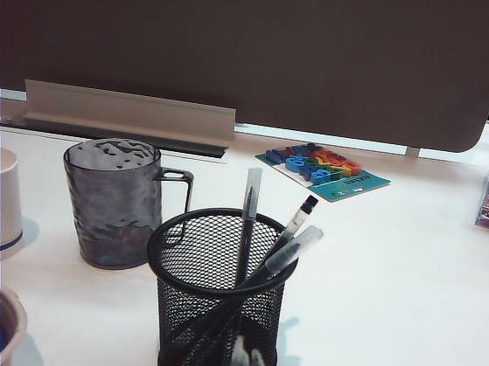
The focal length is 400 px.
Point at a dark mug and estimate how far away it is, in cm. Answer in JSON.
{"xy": [115, 175], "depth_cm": 31.5}
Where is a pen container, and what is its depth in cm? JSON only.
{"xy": [193, 249], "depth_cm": 27.7}
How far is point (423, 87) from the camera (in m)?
0.659
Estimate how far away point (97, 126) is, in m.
0.689
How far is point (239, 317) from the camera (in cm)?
22.2
